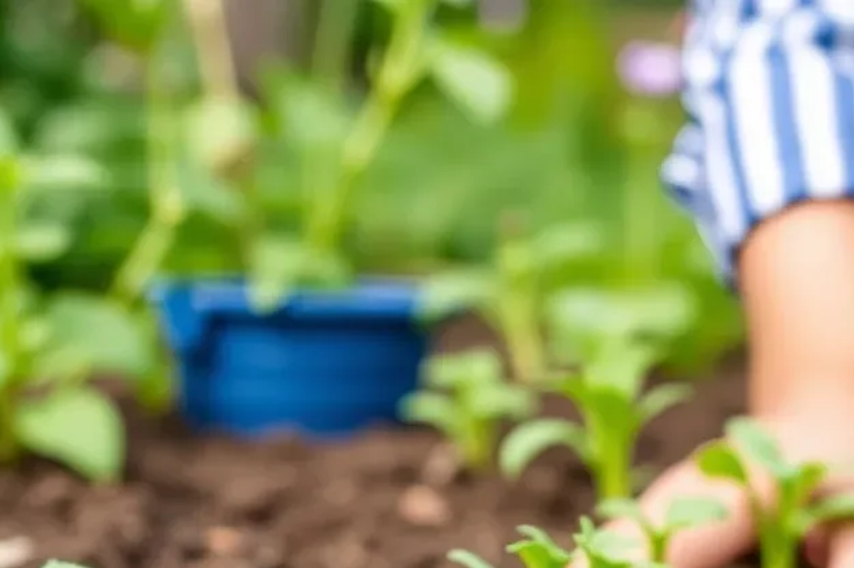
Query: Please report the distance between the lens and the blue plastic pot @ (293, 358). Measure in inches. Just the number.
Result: 41.2
